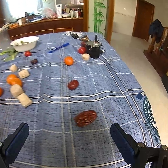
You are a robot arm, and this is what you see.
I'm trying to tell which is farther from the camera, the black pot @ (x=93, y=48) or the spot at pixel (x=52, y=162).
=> black pot @ (x=93, y=48)
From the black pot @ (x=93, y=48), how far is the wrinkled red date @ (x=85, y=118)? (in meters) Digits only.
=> 0.254
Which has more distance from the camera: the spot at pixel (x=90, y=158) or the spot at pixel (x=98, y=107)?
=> spot at pixel (x=98, y=107)
